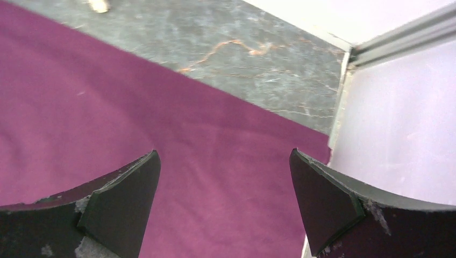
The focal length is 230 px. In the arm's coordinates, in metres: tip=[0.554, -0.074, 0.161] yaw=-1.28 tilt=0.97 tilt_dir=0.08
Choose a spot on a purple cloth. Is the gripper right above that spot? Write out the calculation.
Purple cloth: at (97, 107)
Where the gripper would land: (190, 148)
Gap right in the picture ≈ -0.105 m
Gap up in the picture ≈ 0.046 m
Picture right, in the arm's axes = (cos(yaw), sin(yaw)) = (cos(-1.28), sin(-1.28)) = (0.287, -0.958)
Picture up, in the arm's axes = (-sin(yaw), cos(yaw)) = (0.958, 0.287)
Move = gap right × picture right + gap up × picture up = -0.105 × (0.287, -0.958) + 0.046 × (0.958, 0.287) = (0.014, 0.114) m
Target = tip + move = (0.554, -0.074) + (0.014, 0.114) = (0.568, 0.040) m
Length of the move = √(0.014² + 0.114²) = 0.115 m
Lined up (within 0.02 m)? 0.115 ≥ 0.02, so no
